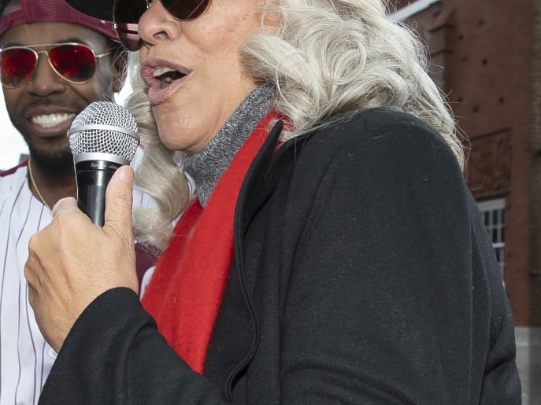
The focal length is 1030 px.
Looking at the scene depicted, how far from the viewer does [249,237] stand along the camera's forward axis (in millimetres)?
1363

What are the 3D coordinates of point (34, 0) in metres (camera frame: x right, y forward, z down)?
(-0.57, 2.53, -0.49)

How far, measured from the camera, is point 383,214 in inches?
47.3

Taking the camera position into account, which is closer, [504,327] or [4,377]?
[504,327]

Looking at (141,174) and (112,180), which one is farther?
(141,174)

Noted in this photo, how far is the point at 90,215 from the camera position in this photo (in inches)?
59.0

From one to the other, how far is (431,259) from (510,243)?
16.1m

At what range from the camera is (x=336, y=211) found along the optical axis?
3.99 feet

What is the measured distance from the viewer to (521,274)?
53.9 feet

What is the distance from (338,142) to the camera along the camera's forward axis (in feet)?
4.25

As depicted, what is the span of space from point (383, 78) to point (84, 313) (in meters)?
0.53

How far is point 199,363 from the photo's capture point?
4.23ft

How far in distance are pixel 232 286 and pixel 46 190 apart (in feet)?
4.08

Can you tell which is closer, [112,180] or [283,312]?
[283,312]

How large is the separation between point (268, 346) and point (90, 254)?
0.85ft

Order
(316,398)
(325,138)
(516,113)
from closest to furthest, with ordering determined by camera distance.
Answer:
1. (316,398)
2. (325,138)
3. (516,113)

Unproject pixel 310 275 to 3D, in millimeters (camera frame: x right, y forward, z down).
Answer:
(46, 1189, 85)

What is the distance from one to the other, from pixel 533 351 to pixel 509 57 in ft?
16.5

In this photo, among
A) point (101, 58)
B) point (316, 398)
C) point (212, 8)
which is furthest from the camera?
point (101, 58)

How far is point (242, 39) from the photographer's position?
5.30ft

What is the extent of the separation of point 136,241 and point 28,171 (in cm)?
63

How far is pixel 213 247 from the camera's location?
137cm

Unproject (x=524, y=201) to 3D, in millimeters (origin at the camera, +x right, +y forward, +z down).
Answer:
(4054, 16598, -2)
